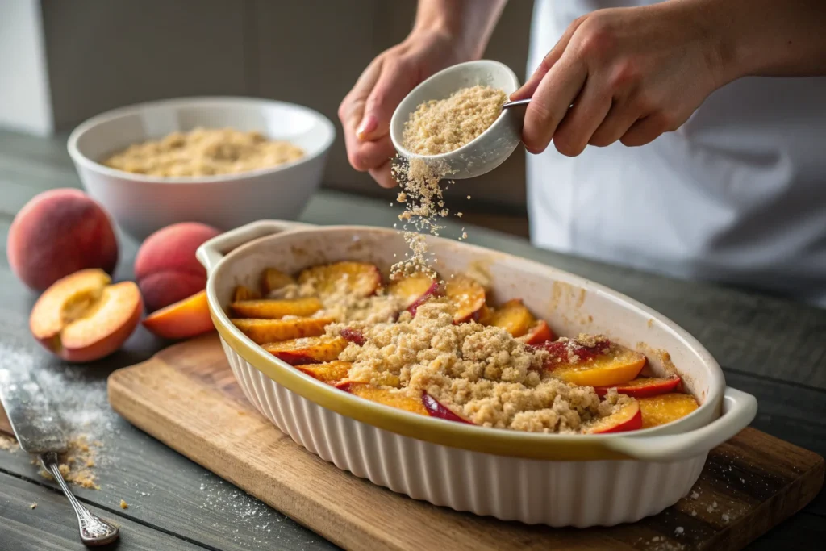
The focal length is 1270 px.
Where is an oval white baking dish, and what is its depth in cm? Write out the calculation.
Position in the image: (466, 448)
Edge pixels: (210, 307), (706, 456)
Size in pixels = sqrt((706 - 210)**2 + (456 - 307)**2) = 518 px
Physical size ~ 27.7 cm
Distance from the camera = focal length * physical size / size in pixels = 1270 * 27.7 / 518 = 67.9 cm
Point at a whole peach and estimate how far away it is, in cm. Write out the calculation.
Position in the image: (60, 238)
Edge pixels: (6, 253), (110, 223)
Size in pixels = sqrt((110 - 6)**2 + (253 - 223)**2) = 108 px
Physical size ~ 7.9 cm
Distance from the camera = focal length * physical size / size in pixels = 1270 * 7.9 / 108 = 92.9 cm
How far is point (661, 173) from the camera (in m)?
0.991
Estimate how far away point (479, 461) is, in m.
0.654
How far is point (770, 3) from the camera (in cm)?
74.2
